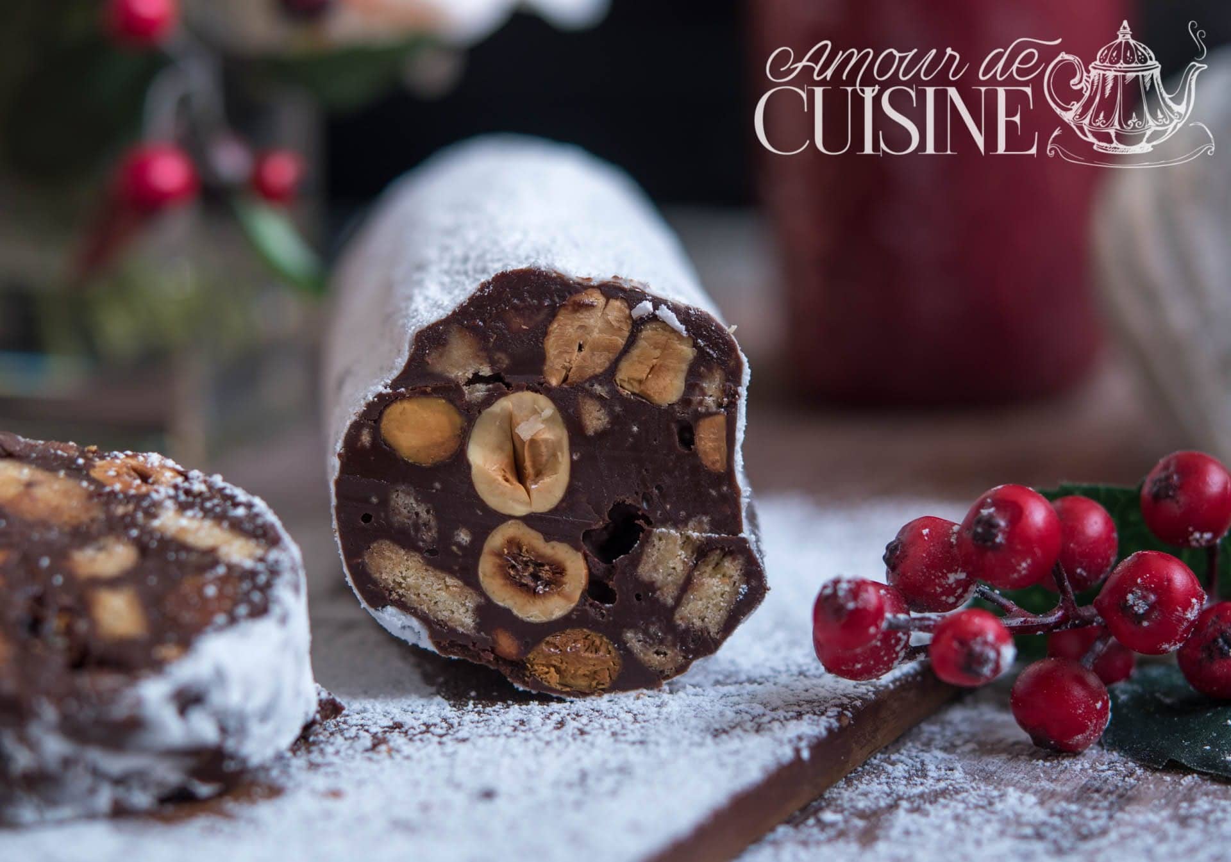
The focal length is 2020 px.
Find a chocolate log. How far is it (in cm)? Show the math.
Pixel: (537, 427)
Edges: (458, 147), (611, 687)
Size in the image = sqrt((611 - 458)^2 + (687 - 147)^2) = 561 px
Physical size: about 6.6 cm
Distance = focal length * physical size / size in the image = 2020 * 6.6 / 561 = 23.8 cm
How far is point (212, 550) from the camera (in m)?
0.219
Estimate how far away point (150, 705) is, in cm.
20.5
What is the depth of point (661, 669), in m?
0.239
